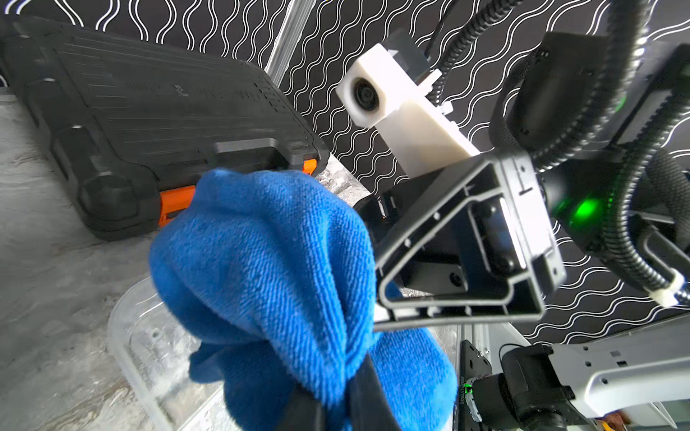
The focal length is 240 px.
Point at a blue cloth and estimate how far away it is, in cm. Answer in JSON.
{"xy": [262, 261], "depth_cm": 7.5}
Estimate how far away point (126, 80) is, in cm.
29.8
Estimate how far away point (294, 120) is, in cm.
47.3
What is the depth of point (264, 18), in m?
0.573
